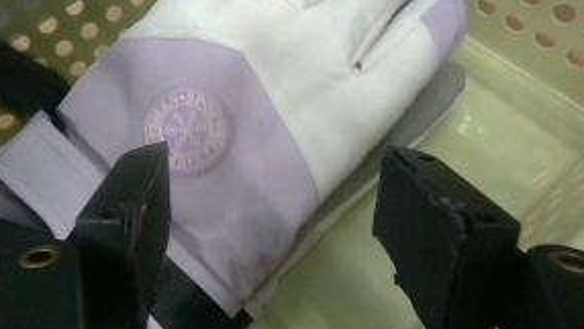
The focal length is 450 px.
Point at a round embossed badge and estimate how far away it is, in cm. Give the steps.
Position in the image: (186, 115)
Opposite edges: (187, 88), (187, 174)
Size in pixels = 174 - 88 = 86 px
Actual size ≈ 2.9 cm
Depth = focal length * actual size / size in pixels = 450 * 2.9 / 86 = 15.2 cm
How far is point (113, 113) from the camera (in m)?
0.153
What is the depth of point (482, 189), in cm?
19.3
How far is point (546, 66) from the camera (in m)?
0.204
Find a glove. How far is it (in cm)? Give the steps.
Position in the image: (270, 68)
Opposite edges: (112, 45), (313, 210)
Size in pixels = sqrt((313 - 112)^2 + (210 - 45)^2) = 260 px
Actual size ≈ 9.1 cm
Depth = focal length * actual size / size in pixels = 450 * 9.1 / 260 = 15.8 cm
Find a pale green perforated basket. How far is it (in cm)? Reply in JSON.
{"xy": [550, 135], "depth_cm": 19.9}
